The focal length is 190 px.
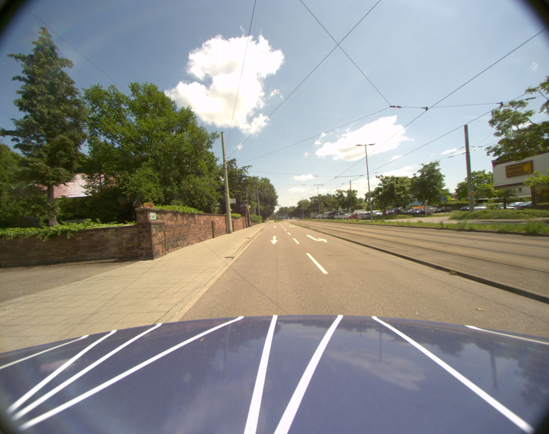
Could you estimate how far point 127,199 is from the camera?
29.6 m

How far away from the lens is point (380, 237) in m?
11.8

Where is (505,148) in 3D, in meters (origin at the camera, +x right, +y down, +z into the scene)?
(20.45, -6.31, 17.12)

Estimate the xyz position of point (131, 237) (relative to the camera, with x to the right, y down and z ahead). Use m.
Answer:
(-5.99, 0.76, 7.99)

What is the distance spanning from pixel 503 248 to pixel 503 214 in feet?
55.9

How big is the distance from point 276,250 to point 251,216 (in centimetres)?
2931

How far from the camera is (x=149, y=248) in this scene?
7638 mm

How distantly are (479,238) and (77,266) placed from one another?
58.4ft

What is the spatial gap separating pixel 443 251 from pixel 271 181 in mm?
72041

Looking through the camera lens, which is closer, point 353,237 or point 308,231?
point 353,237

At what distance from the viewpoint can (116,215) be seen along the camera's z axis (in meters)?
23.7

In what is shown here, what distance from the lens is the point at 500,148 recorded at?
1772cm

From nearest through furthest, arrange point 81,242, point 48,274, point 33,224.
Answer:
1. point 48,274
2. point 81,242
3. point 33,224

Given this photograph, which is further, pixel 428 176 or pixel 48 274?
pixel 428 176

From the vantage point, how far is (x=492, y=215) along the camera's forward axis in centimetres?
1875

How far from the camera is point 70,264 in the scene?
805 centimetres

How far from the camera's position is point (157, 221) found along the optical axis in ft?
27.3

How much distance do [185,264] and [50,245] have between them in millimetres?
6068

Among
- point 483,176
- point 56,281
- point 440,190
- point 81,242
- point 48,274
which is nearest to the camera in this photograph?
point 56,281

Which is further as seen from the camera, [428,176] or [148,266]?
[428,176]

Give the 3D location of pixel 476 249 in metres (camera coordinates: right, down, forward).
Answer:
(7.40, 1.12, 7.12)

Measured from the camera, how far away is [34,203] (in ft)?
28.7

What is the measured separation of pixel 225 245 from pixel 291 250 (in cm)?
440
